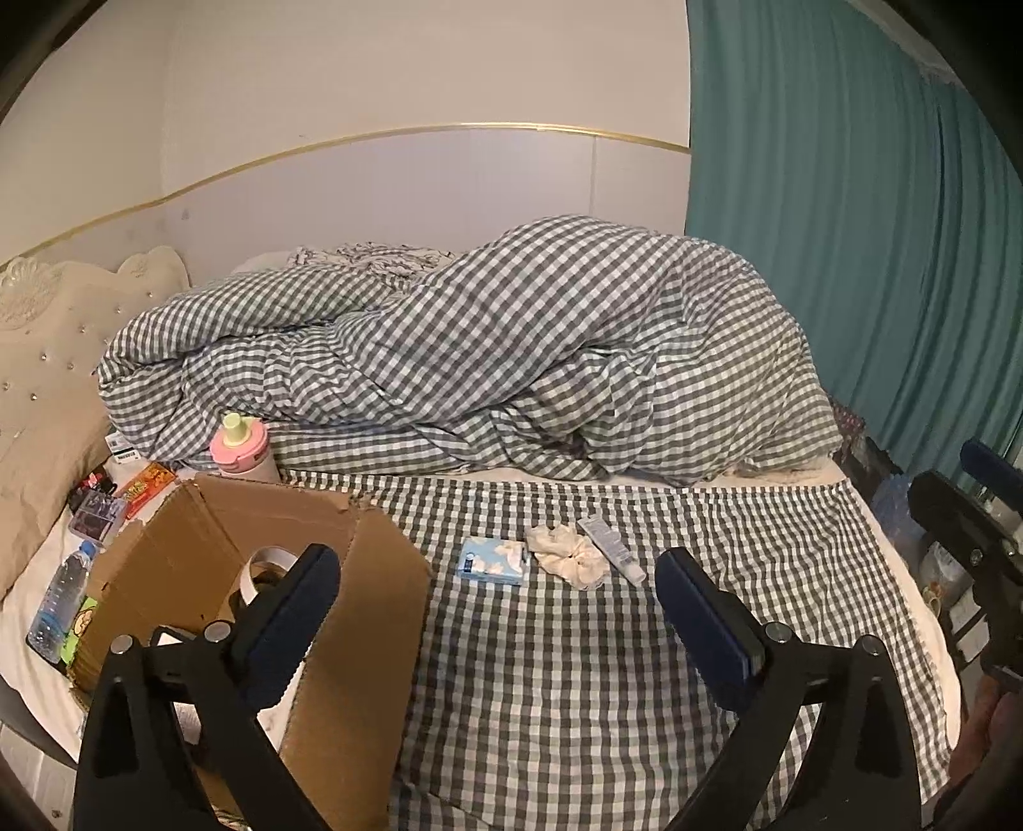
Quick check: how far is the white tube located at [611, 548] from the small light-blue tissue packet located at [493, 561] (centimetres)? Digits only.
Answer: 14.3
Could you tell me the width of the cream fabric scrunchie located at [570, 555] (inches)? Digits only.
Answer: 2.4
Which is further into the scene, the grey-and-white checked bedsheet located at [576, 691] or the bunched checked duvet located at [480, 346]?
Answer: bunched checked duvet
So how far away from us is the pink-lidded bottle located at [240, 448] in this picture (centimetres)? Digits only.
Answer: 41.5
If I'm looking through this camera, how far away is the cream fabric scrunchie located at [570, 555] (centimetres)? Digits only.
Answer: 41.2
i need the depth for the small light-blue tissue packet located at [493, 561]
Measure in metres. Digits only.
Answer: 0.421
